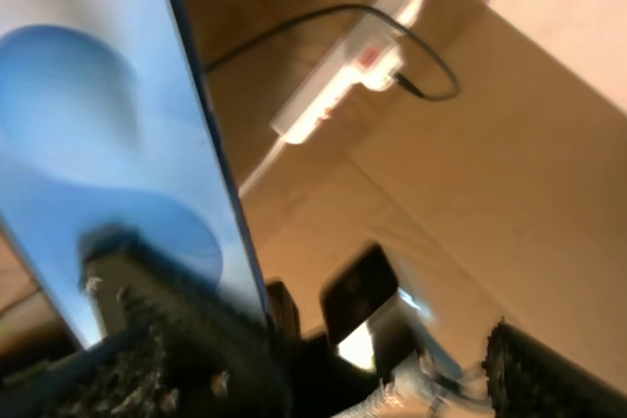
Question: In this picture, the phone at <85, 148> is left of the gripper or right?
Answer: left

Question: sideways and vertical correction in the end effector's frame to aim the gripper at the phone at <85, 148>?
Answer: left: 7.3cm, up: 3.8cm

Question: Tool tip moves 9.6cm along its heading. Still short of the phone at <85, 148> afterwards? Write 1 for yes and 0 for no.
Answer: 0

